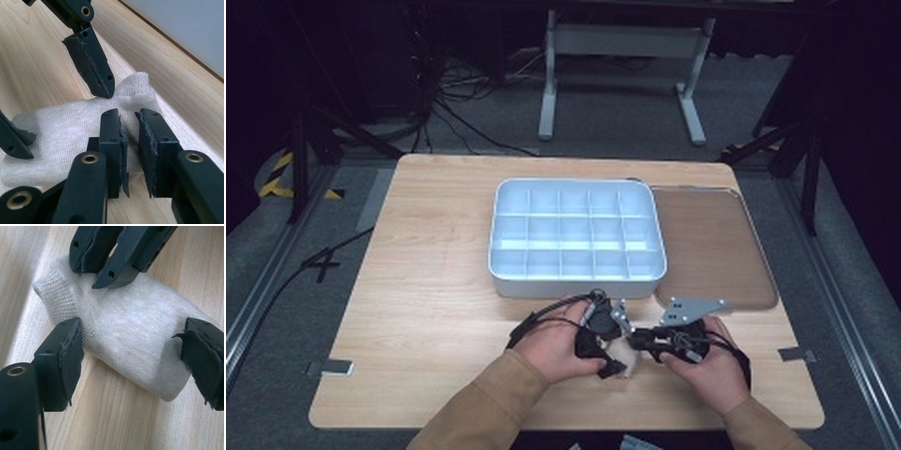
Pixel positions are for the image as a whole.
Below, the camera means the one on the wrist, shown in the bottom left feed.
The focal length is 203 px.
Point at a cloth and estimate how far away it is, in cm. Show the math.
Pixel: (135, 333)
Edges: (50, 268), (179, 354)
Size in the image = sqrt((179 - 50)^2 + (354 - 268)^2) = 155 px
Real size: about 7.5 cm
Depth = focal length * real size / size in the image = 203 * 7.5 / 155 = 9.8 cm
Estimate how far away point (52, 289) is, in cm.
9.9
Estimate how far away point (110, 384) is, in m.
0.121
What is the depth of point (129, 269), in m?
0.091
